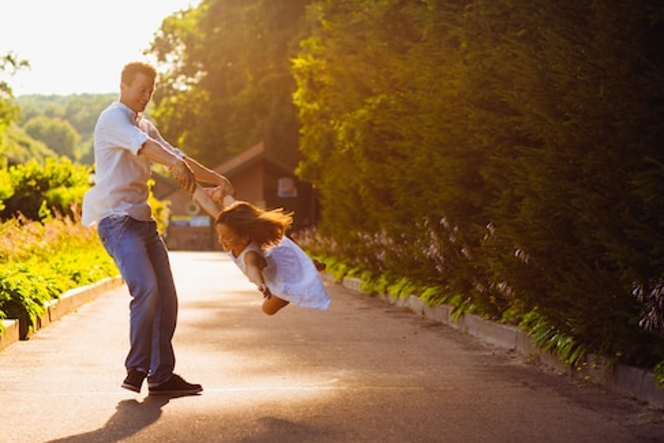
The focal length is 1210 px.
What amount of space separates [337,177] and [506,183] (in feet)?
44.1

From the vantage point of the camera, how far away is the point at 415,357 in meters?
11.0

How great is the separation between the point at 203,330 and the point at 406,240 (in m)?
5.11

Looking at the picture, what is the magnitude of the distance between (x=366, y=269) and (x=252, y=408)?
50.2 feet

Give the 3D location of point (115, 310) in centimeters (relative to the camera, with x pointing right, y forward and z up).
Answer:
(-311, 1735, -127)

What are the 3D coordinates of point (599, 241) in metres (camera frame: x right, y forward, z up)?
(1.94, 8.85, -0.15)

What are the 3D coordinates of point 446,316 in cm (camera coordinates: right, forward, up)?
(139, 1473, -116)

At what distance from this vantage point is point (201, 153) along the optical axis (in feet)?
196

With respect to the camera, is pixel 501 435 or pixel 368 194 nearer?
pixel 501 435

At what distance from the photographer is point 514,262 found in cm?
1065

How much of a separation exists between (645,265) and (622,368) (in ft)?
3.15

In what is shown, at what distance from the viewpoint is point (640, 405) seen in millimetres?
8040

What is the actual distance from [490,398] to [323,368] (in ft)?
6.99

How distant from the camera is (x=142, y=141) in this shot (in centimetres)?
805

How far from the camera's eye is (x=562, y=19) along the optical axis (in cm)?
921

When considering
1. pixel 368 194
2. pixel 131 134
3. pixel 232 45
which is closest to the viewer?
pixel 131 134

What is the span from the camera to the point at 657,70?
7.59m

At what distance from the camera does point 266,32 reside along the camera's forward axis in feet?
152

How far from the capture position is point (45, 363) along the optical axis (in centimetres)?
1047

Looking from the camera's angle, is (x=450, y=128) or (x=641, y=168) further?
(x=450, y=128)

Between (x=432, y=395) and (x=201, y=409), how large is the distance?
5.41 feet

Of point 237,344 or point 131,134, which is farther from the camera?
point 237,344

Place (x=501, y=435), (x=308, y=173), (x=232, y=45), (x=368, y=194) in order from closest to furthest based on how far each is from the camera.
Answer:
(x=501, y=435), (x=368, y=194), (x=308, y=173), (x=232, y=45)
